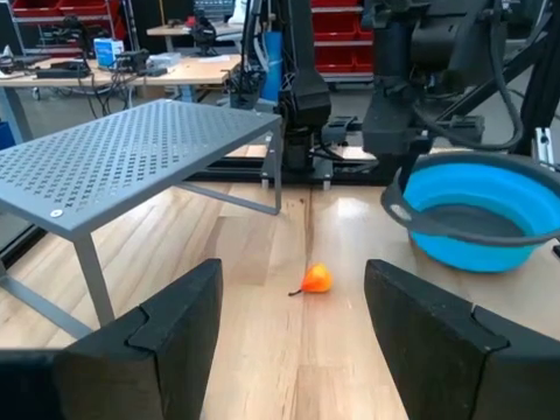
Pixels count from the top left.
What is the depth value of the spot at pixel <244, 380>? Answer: 33.9 centimetres
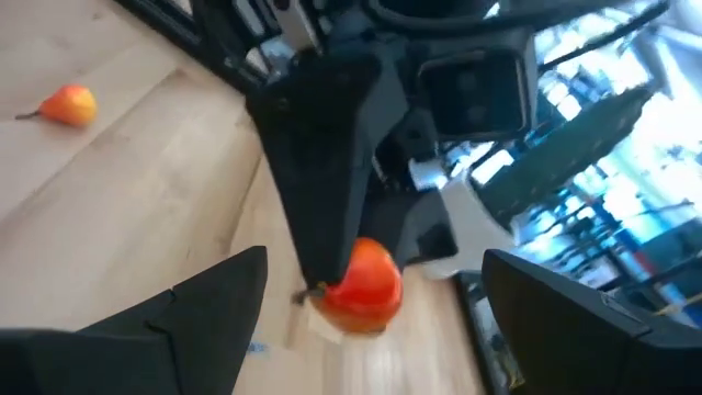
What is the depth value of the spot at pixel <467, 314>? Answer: 56.5 centimetres
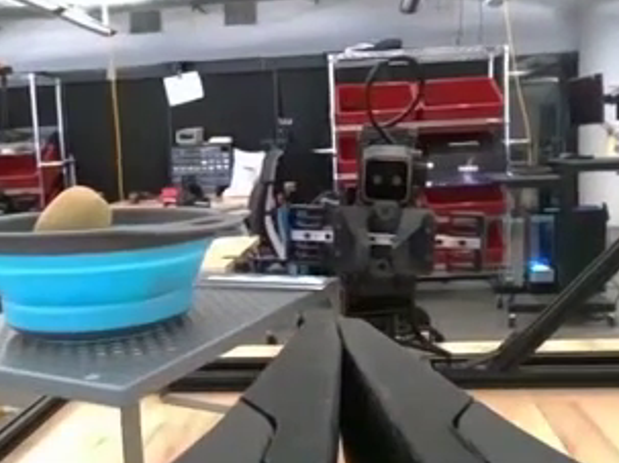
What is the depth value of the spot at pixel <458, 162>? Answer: 426.8 centimetres
